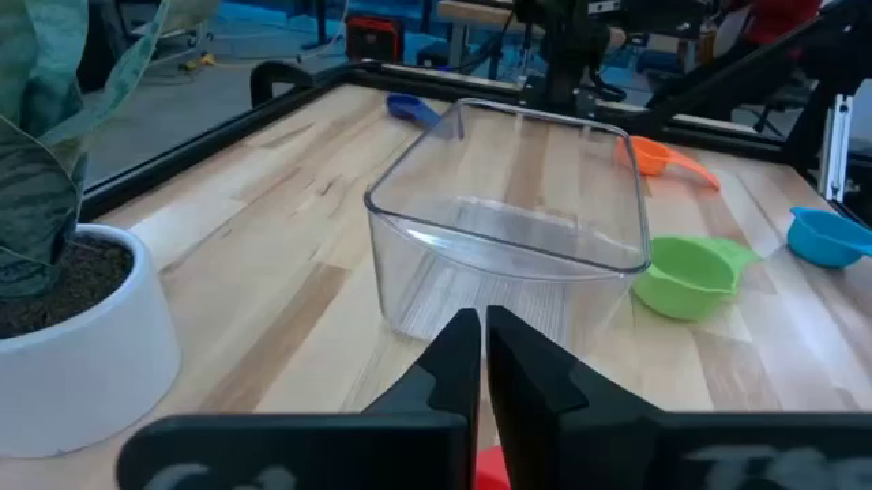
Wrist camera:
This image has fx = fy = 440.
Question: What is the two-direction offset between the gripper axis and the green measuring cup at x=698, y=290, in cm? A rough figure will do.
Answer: 18 to the right, 8 down

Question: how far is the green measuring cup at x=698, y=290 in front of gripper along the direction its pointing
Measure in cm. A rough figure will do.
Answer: 19

